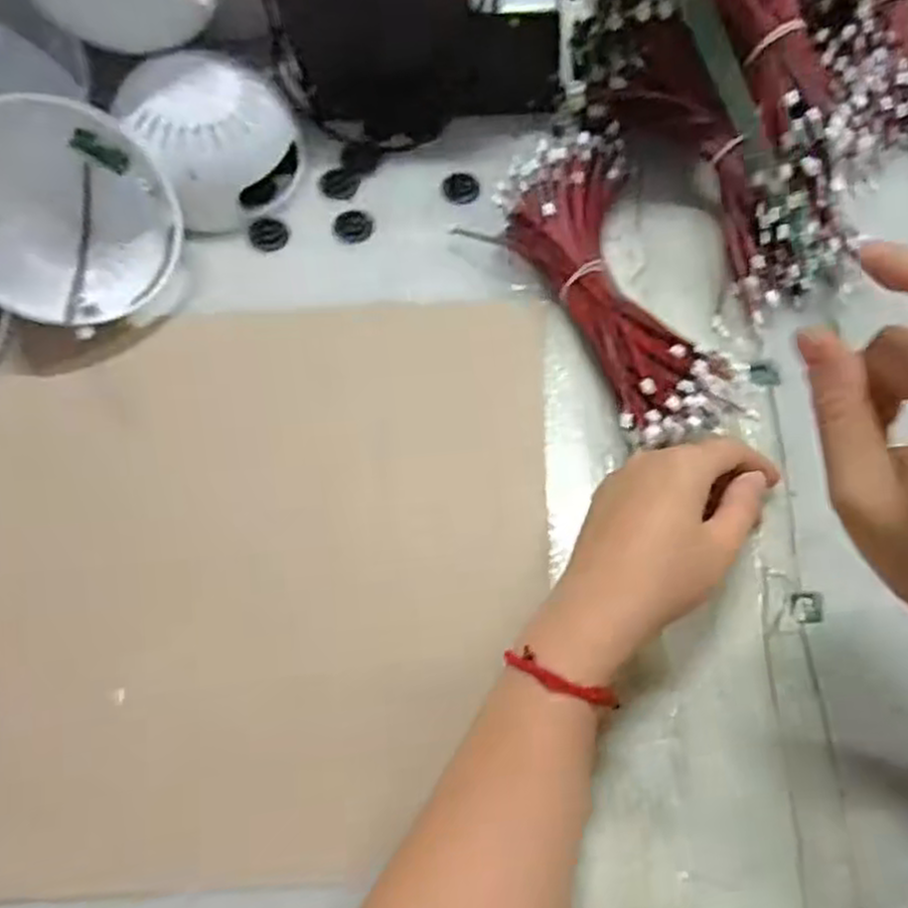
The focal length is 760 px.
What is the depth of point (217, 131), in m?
0.438
